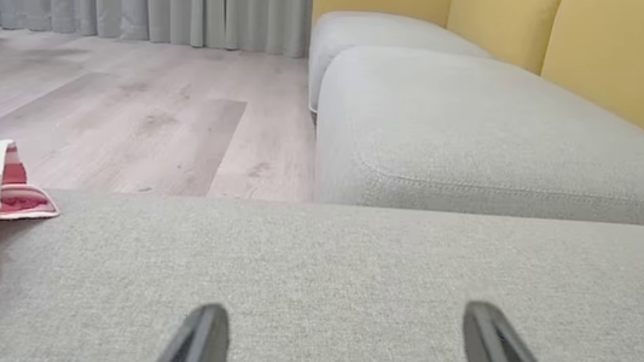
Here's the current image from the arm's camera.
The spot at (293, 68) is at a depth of 334.7 centimetres.
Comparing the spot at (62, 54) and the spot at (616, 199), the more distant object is the spot at (62, 54).
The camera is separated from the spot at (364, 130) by 86.4 centimetres.
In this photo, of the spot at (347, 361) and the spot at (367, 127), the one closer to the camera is the spot at (347, 361).
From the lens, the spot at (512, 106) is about 99.2 centimetres away.
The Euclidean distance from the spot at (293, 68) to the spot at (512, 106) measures 244.9 centimetres.
